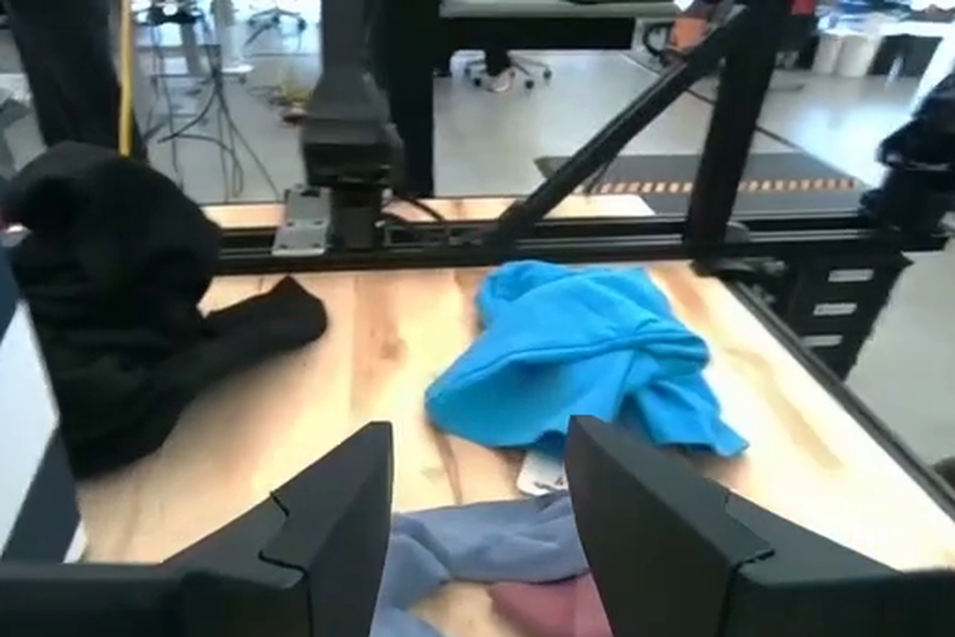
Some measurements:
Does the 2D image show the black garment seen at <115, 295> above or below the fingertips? above
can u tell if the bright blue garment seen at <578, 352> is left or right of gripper right
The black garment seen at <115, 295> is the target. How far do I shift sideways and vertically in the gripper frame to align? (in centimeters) left 22.8 centimeters / down 5.5 centimeters
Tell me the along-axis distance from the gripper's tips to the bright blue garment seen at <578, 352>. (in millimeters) ~268 millimeters
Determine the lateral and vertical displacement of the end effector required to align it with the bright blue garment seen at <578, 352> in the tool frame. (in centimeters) right 8.3 centimeters / down 8.6 centimeters
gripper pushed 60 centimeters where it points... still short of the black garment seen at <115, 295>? no
